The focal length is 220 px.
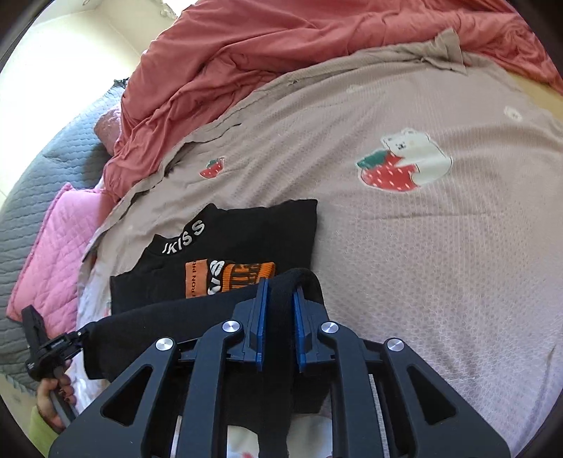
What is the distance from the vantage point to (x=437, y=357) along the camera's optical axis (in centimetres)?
9.4

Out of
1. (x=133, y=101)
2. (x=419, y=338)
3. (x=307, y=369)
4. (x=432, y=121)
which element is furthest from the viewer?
(x=133, y=101)

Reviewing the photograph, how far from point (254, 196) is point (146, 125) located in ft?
1.618

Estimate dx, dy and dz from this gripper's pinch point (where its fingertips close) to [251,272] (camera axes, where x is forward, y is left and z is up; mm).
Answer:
(59, 26, 0)

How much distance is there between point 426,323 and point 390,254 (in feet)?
0.200

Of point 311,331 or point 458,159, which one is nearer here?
point 311,331

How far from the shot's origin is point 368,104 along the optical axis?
10.04 inches

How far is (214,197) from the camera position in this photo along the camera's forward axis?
315 mm

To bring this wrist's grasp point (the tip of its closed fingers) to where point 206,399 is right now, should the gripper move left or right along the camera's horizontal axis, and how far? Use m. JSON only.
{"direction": "left", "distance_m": 0.021}

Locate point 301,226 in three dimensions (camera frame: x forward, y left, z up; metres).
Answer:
(0.201, -0.020, 0.005)

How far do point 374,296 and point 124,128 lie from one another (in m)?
0.849

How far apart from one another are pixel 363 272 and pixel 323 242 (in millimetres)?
48

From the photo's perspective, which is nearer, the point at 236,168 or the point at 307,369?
the point at 307,369

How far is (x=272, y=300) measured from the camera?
0.110 m

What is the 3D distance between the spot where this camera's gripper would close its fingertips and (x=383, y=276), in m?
0.078

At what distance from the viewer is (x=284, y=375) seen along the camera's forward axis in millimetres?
93

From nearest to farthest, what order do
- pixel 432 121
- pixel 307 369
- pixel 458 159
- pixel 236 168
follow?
1. pixel 307 369
2. pixel 458 159
3. pixel 432 121
4. pixel 236 168

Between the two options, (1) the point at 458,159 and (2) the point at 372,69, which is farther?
(2) the point at 372,69

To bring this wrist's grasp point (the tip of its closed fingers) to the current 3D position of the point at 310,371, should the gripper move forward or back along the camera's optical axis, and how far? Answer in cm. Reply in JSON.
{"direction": "back", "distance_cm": 6.5}

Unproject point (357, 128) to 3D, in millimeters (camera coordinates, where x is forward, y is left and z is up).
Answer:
(238, -98, 130)

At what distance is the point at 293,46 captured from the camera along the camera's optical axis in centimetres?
32.7

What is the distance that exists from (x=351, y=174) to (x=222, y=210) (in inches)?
6.56

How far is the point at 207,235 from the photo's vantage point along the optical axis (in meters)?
0.270

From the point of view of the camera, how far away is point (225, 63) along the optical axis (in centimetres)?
39.6

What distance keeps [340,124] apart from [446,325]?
26.4 centimetres

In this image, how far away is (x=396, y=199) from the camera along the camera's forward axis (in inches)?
6.65

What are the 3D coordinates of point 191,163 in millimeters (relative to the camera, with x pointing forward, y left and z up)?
(437, 195, 151)
